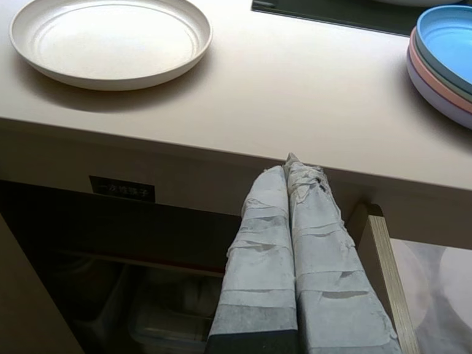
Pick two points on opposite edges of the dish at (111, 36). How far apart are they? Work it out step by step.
Physical size ≈ 19.3 cm
Endpoints: (9, 33), (210, 40)
Apparent size = √((210 − 9)² + (40 − 33)²) = 201 px
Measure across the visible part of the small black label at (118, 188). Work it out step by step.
Physical size ≈ 6.8 cm
Endpoints: (91, 184), (154, 194)
Apparent size = √((154 − 91)² + (194 − 184)²) = 64 px
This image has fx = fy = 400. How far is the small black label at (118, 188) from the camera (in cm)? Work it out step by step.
Depth = focal length × physical size ÷ apparent size = 400 × 6.8 ÷ 64 = 42.5 cm
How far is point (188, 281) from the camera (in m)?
0.871
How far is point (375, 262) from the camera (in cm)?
34.6
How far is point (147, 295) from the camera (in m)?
0.854
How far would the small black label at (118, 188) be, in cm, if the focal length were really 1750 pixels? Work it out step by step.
Depth = focal length × physical size ÷ apparent size = 1750 × 6.8 ÷ 64 = 185.9 cm
